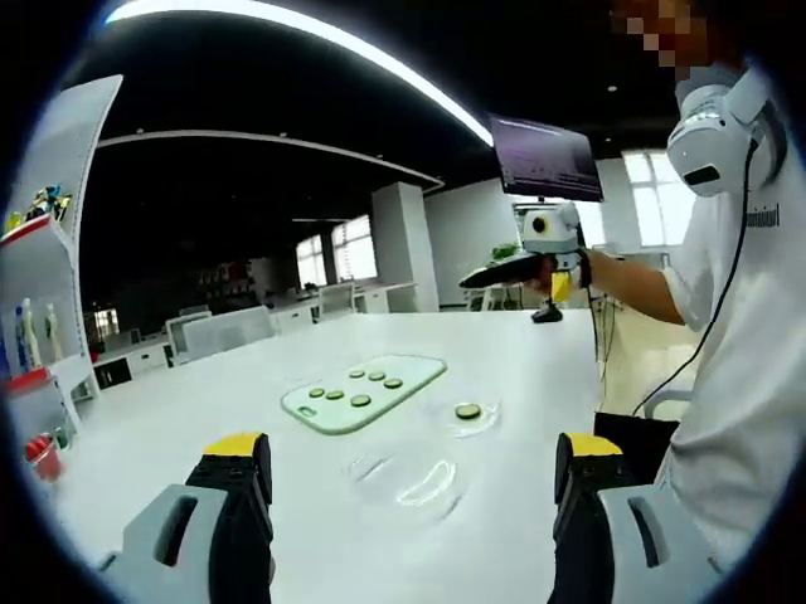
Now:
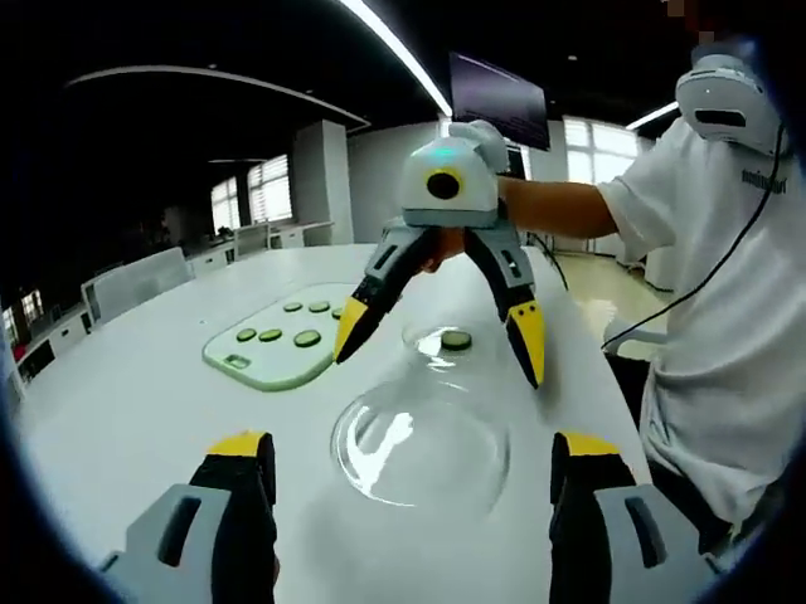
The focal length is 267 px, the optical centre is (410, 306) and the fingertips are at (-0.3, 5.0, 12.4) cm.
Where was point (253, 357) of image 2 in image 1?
[319, 410]
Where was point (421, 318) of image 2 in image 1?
[450, 393]
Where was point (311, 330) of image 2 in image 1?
[365, 395]
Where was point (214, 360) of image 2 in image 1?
[289, 408]
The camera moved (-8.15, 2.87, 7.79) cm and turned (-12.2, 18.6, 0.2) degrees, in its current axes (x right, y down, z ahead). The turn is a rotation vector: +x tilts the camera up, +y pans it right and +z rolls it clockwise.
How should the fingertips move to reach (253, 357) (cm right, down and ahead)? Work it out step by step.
Match in image 1: (319, 410)
Lens distortion: too large to triangulate
Depth by eye: about 25.3 cm
Right of the camera: about -17.3 cm
Down from the camera: about 5.6 cm
Offset = (right, down, depth) - fingertips = (-17.3, 5.6, 25.3) - (-0.3, 5.0, 12.4) = (-17.0, 0.6, 12.9) cm
Between the fingers? no
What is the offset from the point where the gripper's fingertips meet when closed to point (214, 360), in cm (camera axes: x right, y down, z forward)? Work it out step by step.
Match in image 1: (289, 408)
Lens distortion: too large to triangulate
Depth by eye: about 24.6 cm
Right of the camera: about -23.0 cm
Down from the camera: about 6.3 cm
Offset = (right, down, depth) - fingertips = (-23.0, 6.3, 24.6) - (-0.3, 5.0, 12.4) = (-22.7, 1.3, 12.2) cm
Between the fingers? no
